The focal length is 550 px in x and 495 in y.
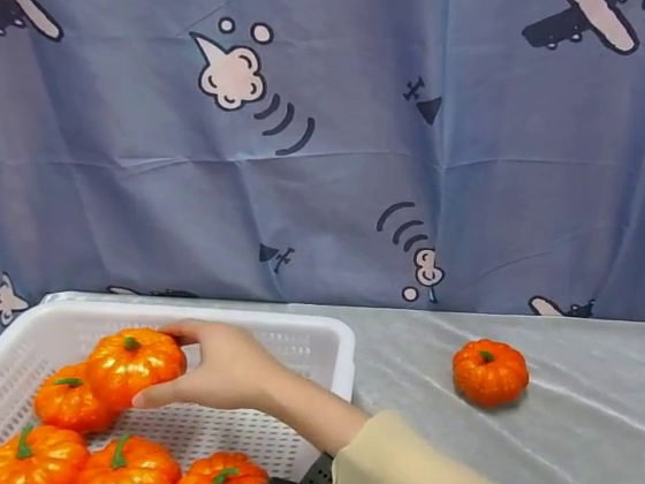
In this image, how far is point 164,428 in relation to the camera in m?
0.606

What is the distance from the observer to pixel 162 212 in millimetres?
711

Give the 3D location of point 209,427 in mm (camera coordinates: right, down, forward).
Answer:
(-116, 216, 603)

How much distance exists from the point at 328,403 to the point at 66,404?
0.953 feet

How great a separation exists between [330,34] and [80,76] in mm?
278

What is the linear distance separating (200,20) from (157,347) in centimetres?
37.1

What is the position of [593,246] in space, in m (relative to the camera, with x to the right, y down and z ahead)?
(0.343, 0.007, 0.662)

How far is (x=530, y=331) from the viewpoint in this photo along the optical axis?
27.87 inches

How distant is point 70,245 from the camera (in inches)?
29.81

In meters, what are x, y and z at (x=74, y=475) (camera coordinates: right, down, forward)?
(-0.211, 0.224, 0.513)

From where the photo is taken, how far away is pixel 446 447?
1.846 ft

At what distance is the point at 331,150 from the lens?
2.191ft

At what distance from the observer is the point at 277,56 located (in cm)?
61.2

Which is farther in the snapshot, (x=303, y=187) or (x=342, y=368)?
(x=303, y=187)

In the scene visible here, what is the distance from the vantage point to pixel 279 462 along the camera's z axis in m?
0.561

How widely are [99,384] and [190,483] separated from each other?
0.121m

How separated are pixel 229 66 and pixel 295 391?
0.400 m

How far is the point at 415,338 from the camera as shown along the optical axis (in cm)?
70.0

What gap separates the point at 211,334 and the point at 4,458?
0.216 metres
